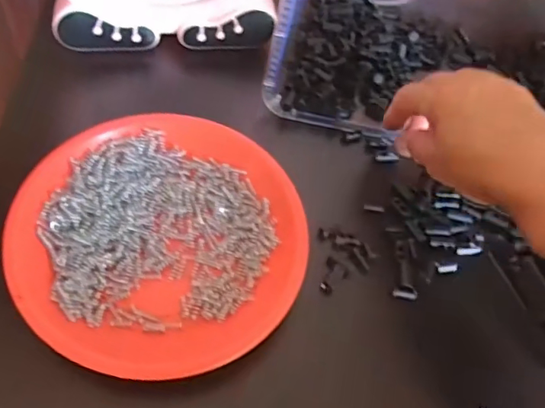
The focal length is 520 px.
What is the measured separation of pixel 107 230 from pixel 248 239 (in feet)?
0.321

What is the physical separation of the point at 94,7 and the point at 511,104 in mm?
327

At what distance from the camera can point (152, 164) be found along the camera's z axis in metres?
0.388

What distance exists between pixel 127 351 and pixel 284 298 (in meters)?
0.103

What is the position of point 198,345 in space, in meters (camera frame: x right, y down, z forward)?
(-0.046, 0.088, 0.321)

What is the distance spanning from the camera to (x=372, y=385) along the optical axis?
1.243ft

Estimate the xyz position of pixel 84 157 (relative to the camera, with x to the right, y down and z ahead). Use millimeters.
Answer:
(-138, -34, 370)

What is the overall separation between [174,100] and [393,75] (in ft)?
0.688

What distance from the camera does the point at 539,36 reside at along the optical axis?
0.525 m

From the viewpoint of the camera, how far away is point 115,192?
1.182 feet

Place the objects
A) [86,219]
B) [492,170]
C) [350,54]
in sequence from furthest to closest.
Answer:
[350,54], [86,219], [492,170]

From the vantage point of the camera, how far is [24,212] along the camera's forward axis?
33.8cm

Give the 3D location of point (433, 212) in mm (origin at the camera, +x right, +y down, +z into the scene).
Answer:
(120, 6, 407)

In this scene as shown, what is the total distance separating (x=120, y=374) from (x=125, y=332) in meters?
0.031

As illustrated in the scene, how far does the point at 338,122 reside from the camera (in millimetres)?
441

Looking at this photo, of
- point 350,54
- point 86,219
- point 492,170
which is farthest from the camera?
point 350,54

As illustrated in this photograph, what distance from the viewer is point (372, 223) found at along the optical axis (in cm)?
40.2

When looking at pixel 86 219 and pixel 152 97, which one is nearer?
pixel 86 219

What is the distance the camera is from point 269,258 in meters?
0.359

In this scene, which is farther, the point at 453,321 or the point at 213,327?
the point at 453,321

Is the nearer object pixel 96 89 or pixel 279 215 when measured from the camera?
pixel 279 215

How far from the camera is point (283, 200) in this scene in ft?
1.229

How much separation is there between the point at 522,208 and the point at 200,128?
22.6cm
